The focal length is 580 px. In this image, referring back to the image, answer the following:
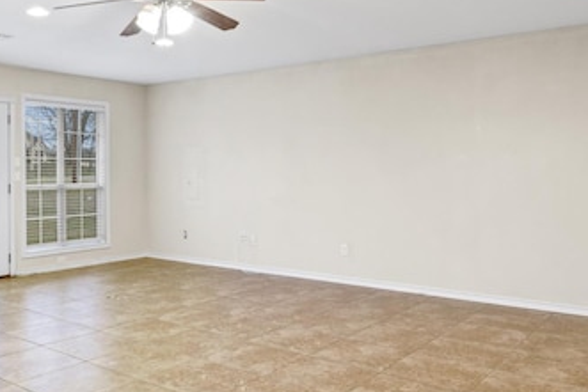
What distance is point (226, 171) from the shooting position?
744 centimetres

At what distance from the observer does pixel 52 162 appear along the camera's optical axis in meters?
7.02

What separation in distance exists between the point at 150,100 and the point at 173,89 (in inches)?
18.9

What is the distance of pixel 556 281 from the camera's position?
5.45 metres

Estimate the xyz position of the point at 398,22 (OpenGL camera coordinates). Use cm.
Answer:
(85, 146, -498)

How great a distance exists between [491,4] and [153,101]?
495 centimetres

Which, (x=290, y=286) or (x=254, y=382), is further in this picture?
(x=290, y=286)

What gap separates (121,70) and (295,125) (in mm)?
2211

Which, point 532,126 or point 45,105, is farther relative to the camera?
point 45,105

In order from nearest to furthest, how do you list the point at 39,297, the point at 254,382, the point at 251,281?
the point at 254,382, the point at 39,297, the point at 251,281

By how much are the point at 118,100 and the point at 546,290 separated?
5.57m

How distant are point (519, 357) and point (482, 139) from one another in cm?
230

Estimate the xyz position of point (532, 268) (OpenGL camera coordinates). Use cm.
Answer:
(210, -65, -555)

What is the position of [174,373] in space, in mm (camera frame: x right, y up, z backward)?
(-747, -1099, -3544)

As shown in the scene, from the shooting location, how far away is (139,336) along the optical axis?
14.1 ft

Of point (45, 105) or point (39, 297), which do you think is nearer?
point (39, 297)

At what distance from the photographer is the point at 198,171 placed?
25.2 ft

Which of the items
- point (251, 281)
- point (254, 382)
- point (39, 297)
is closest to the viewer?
point (254, 382)

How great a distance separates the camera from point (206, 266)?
24.5ft

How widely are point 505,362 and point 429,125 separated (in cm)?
268

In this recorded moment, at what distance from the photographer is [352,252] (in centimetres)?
650

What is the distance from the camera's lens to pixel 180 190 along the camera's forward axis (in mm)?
7882

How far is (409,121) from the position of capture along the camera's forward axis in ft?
20.1
